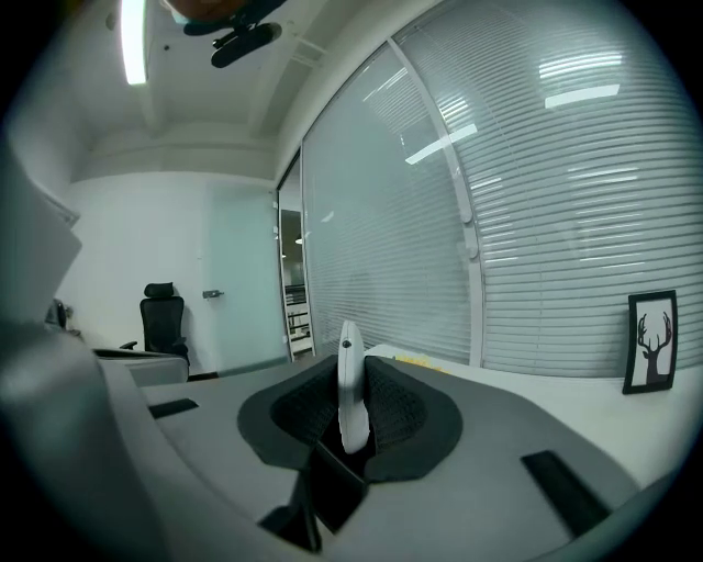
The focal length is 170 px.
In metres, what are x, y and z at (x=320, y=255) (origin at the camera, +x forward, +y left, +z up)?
(1.146, 0.239, 0.159)

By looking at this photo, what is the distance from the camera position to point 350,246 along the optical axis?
870mm

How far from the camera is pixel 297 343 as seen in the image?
225.6 centimetres

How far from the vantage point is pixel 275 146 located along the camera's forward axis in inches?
81.88

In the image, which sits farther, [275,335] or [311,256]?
[275,335]

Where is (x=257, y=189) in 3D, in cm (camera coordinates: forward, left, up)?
(191.6, 131.5, 120.6)

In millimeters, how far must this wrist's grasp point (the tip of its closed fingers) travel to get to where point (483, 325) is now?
501

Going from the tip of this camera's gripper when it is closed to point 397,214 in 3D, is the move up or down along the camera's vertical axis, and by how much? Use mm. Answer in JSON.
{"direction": "up", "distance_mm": 306}

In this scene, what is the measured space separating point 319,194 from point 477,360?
1.26 m

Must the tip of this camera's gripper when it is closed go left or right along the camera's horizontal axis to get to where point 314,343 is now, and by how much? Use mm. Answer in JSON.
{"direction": "left", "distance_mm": 333}

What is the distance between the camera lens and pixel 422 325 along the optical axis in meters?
0.58

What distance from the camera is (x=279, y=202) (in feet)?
6.88

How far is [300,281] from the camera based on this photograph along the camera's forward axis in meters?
2.43

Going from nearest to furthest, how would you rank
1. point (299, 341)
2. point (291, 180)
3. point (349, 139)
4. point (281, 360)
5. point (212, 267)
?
point (349, 139), point (212, 267), point (291, 180), point (281, 360), point (299, 341)

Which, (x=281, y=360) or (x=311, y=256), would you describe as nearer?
(x=311, y=256)

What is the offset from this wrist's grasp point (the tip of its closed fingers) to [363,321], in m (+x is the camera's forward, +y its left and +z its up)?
(0.737, -0.053, -0.172)

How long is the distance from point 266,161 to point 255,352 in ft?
8.90

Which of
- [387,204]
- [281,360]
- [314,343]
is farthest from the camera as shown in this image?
[281,360]

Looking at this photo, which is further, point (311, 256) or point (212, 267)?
point (212, 267)

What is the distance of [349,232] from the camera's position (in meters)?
0.87

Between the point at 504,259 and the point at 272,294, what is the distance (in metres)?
2.26

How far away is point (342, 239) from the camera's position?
0.93 metres

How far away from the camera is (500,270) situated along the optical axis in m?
0.38

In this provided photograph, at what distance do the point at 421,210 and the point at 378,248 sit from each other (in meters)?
0.25

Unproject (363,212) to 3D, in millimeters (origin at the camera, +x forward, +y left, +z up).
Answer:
(776, -43, 319)

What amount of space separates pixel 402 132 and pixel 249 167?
2343 mm

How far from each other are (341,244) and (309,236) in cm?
44.5
